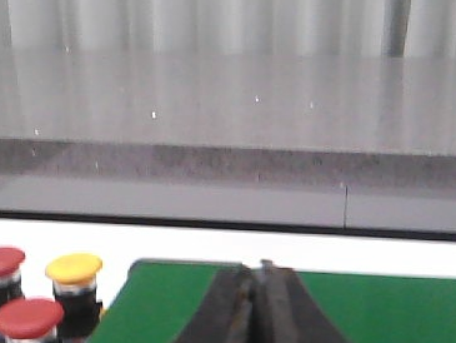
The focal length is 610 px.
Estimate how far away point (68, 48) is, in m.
1.21
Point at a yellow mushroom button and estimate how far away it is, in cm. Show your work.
Position in the image: (73, 269)
Opposite edges: (46, 269), (100, 269)
Size in pixels = 100 - 46 = 54 px
True size ≈ 3.5 cm
Distance = focal length * true size / size in pixels = 610 * 3.5 / 54 = 39.5 cm
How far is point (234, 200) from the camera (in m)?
0.63
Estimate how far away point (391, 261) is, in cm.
57.5
